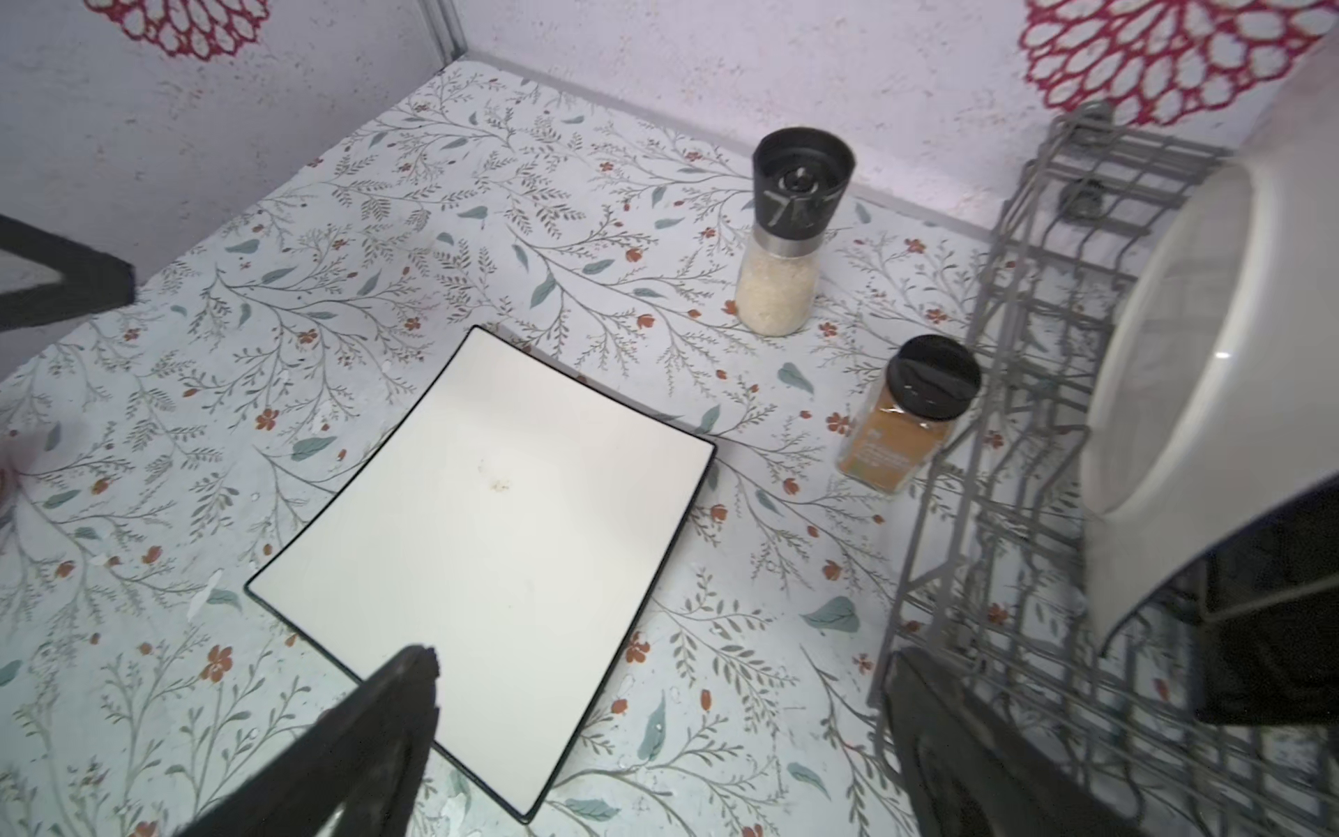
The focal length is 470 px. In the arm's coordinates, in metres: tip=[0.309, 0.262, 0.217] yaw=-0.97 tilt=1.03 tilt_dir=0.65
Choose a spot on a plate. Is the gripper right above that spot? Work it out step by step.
Plate: at (492, 522)
Going straight down, the gripper lands at: (686, 703)
Gap right in the picture ≈ -0.128 m
Gap up in the picture ≈ 0.098 m
Picture right, in the arm's axes = (cos(yaw), sin(yaw)) = (cos(-0.97), sin(-0.97)) = (0.565, -0.825)
Picture up, in the arm's axes = (-sin(yaw), cos(yaw)) = (0.825, 0.565)
Move = gap right · picture right + gap up · picture up = -0.128 · (0.565, -0.825) + 0.098 · (0.825, 0.565) = (0.009, 0.161) m
New position = tip + move = (0.309, 0.262) + (0.009, 0.161) = (0.318, 0.423) m
Distance to move = √(0.009² + 0.161²) = 0.161 m
Lined up (within 0.02 m)? 0.161 ≥ 0.02, so no
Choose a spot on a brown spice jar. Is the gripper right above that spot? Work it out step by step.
Brown spice jar: at (905, 420)
Going straight down, the gripper lands at: (686, 703)
Gap right in the picture ≈ 0.122 m
Gap up in the picture ≈ 0.119 m
Picture right, in the arm's axes = (cos(yaw), sin(yaw)) = (cos(-0.97), sin(-0.97)) = (0.565, -0.825)
Picture up, in the arm's axes = (-sin(yaw), cos(yaw)) = (0.825, 0.565)
Move = gap right · picture right + gap up · picture up = 0.122 · (0.565, -0.825) + 0.119 · (0.825, 0.565) = (0.167, -0.033) m
New position = tip + move = (0.309, 0.262) + (0.167, -0.033) = (0.476, 0.229) m
Distance to move = √(0.167² + (-0.033)²) = 0.170 m
Lined up (within 0.02 m)? 0.170 ≥ 0.02, so no
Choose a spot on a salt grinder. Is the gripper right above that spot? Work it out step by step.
Salt grinder: at (787, 239)
Going straight down, the gripper lands at: (686, 703)
Gap right in the picture ≈ 0.075 m
Gap up in the picture ≈ 0.241 m
Picture right, in the arm's axes = (cos(yaw), sin(yaw)) = (cos(-0.97), sin(-0.97)) = (0.565, -0.825)
Picture up, in the arm's axes = (-sin(yaw), cos(yaw)) = (0.825, 0.565)
Move = gap right · picture right + gap up · picture up = 0.075 · (0.565, -0.825) + 0.241 · (0.825, 0.565) = (0.241, 0.074) m
New position = tip + move = (0.309, 0.262) + (0.241, 0.074) = (0.550, 0.336) m
Distance to move = √(0.241² + 0.074²) = 0.252 m
Lined up (within 0.02 m)? 0.252 ≥ 0.02, so no
